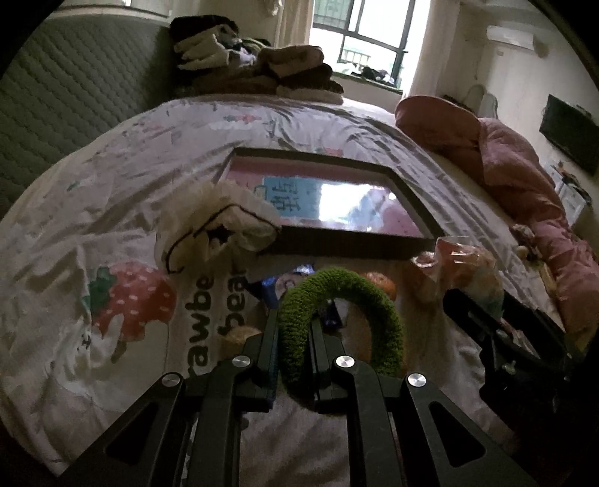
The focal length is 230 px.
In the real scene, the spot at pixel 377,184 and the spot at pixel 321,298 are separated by 35.1 cm, point to point.
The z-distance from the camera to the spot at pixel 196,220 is 16.5 cm.
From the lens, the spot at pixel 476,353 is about 17.8 cm away.
